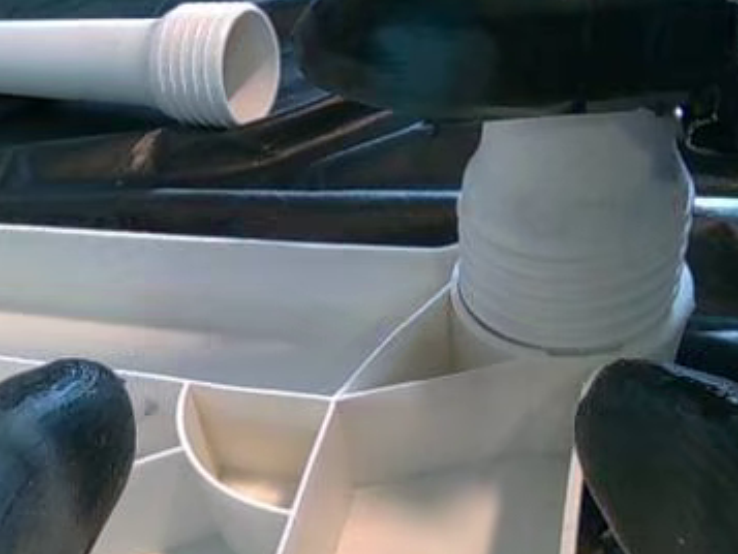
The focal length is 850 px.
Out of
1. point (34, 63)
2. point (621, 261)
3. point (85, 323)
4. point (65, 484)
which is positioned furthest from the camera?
point (34, 63)

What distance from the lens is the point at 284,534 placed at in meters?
0.156

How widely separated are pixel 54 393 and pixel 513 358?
12.2cm

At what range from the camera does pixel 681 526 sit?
8.2 centimetres

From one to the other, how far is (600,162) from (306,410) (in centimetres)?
7.8

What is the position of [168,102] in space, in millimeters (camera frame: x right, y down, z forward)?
(-80, -69, 331)

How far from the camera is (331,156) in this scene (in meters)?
0.312

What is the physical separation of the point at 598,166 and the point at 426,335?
6.0cm

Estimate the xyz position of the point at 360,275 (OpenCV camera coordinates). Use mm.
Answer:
(-3, 0, 222)

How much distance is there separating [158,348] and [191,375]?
1.9 centimetres

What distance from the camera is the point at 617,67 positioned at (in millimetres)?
127

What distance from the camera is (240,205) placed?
295 mm

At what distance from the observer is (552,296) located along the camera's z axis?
18.2 cm

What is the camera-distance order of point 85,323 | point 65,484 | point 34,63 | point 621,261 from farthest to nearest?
point 34,63
point 85,323
point 621,261
point 65,484

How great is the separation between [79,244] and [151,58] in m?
0.111

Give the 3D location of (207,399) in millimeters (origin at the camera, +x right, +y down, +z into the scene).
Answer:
(-37, 28, 188)

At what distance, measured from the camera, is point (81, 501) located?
8.2 cm

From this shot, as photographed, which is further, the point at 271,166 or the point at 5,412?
the point at 271,166

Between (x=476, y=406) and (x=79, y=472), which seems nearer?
(x=79, y=472)

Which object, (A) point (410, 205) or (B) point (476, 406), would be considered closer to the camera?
(B) point (476, 406)

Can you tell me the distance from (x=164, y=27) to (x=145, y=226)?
84 mm

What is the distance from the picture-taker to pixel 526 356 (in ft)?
0.617

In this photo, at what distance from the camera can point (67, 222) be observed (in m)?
0.308
